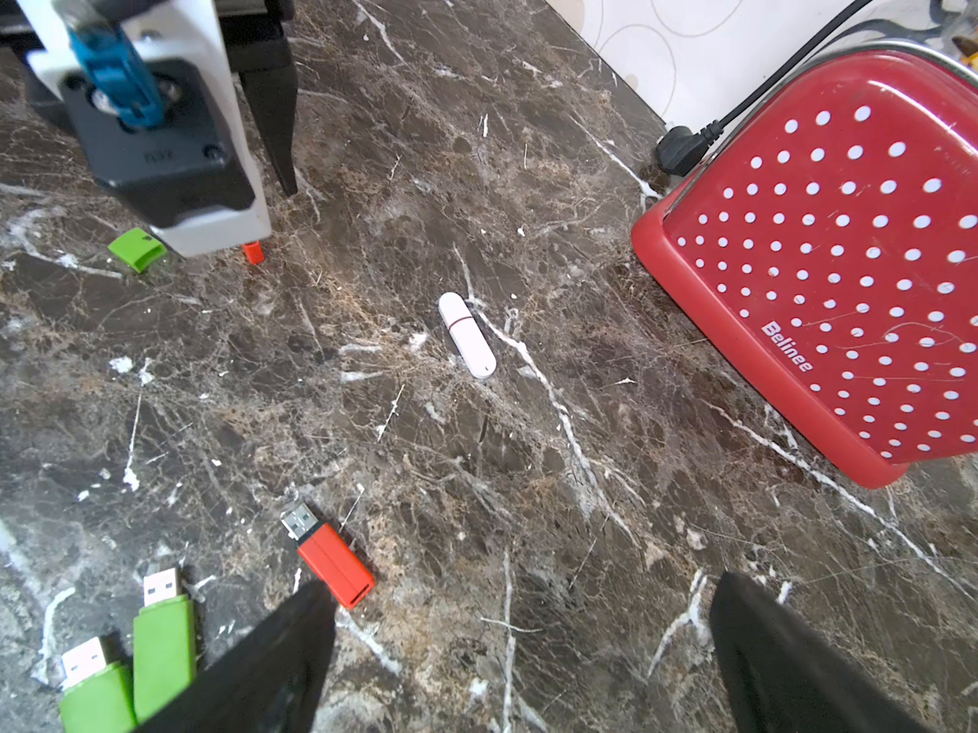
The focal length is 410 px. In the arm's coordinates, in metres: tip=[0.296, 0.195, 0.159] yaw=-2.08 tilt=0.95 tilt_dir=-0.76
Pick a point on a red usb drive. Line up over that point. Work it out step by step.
Red usb drive: at (334, 566)
Spot straight below the gripper: (438, 584)
Error right in the picture ≈ -0.052 m
Error up in the picture ≈ 0.007 m
Picture right, in the arm's axes = (cos(yaw), sin(yaw)) = (cos(-2.08), sin(-2.08)) = (-0.487, -0.873)
Picture up, in the arm's axes = (-sin(yaw), cos(yaw)) = (0.873, -0.487)
Move = error right × picture right + error up × picture up = -0.052 × (-0.487, -0.873) + 0.007 × (0.873, -0.487) = (0.031, 0.042) m
Goal = tip + move = (0.296, 0.195) + (0.031, 0.042) = (0.327, 0.237) m
Distance to move = √(0.031² + 0.042²) = 0.052 m
Already lined up (within 0.02 m)? 0.052 ≥ 0.02, so no
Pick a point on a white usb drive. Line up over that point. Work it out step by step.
White usb drive: at (468, 343)
Spot straight below the gripper: (438, 584)
Error right in the picture ≈ 0.004 m
Error up in the picture ≈ 0.132 m
Picture right, in the arm's axes = (cos(yaw), sin(yaw)) = (cos(-2.08), sin(-2.08)) = (-0.487, -0.873)
Picture up, in the arm's axes = (-sin(yaw), cos(yaw)) = (0.873, -0.487)
Move = error right × picture right + error up × picture up = 0.004 × (-0.487, -0.873) + 0.132 × (0.873, -0.487) = (0.113, -0.068) m
Goal = tip + move = (0.296, 0.195) + (0.113, -0.068) = (0.409, 0.127) m
Distance to move = √(0.113² + (-0.068)²) = 0.132 m
Already lined up (within 0.02 m)? 0.132 ≥ 0.02, so no
